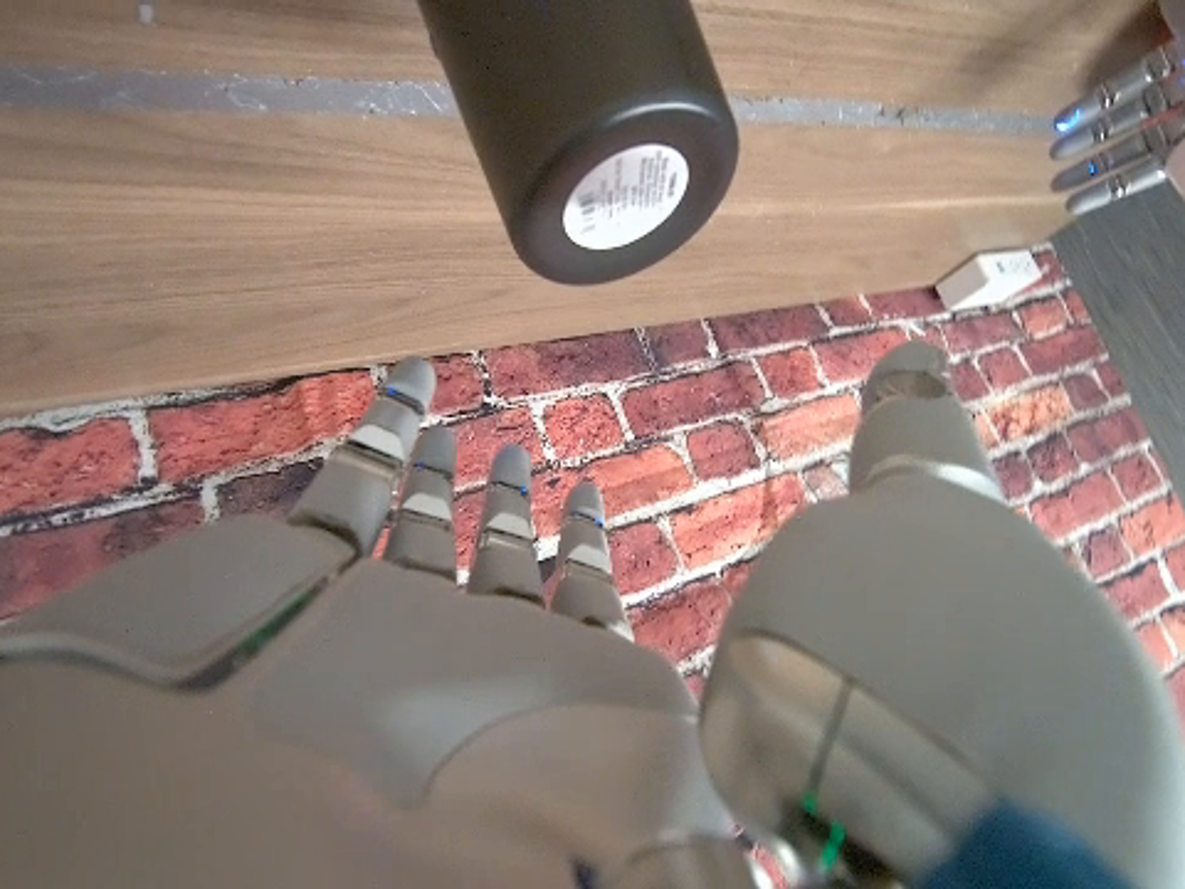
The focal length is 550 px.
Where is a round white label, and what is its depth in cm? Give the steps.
Location: (630, 181)
Edge pixels: (564, 228), (687, 166)
Size in the image = sqrt((687 - 564)**2 + (228 - 166)**2) = 138 px
Actual size ~ 3.9 cm
Distance = focal length * actual size / size in the image = 550 * 3.9 / 138 = 15.5 cm
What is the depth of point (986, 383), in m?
0.837
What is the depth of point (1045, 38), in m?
0.428
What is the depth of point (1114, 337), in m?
1.736
